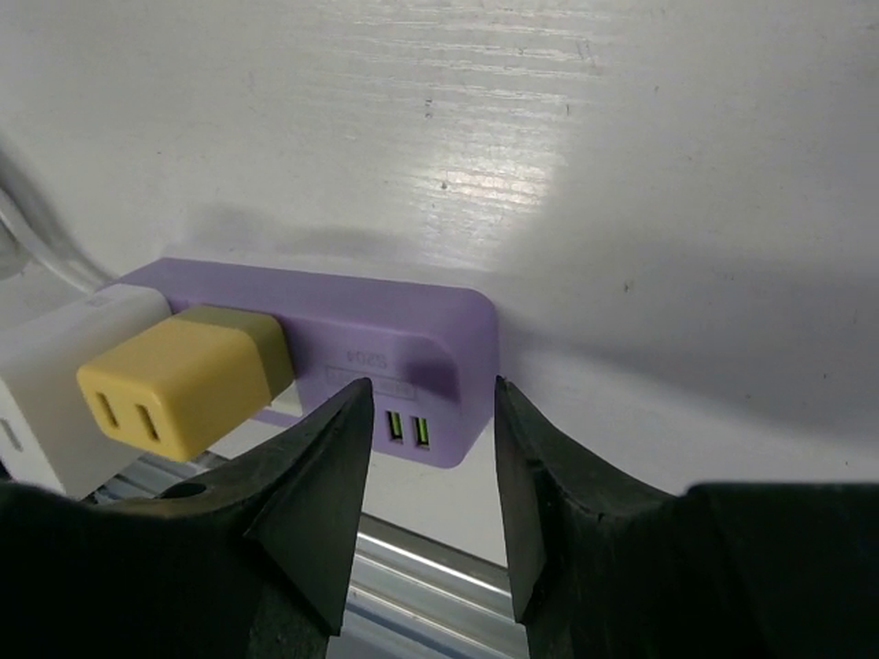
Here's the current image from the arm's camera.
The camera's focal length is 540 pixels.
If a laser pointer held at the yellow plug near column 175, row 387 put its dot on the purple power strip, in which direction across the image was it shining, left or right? right
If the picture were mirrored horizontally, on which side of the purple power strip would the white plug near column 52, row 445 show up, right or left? right
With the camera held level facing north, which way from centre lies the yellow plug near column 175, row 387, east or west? west
